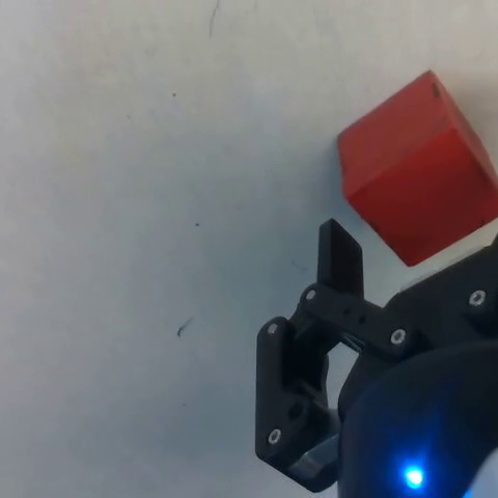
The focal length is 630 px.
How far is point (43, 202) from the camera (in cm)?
29.6
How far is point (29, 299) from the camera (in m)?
0.335
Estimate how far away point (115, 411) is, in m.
0.399
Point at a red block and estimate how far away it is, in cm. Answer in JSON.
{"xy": [420, 181], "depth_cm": 23.7}
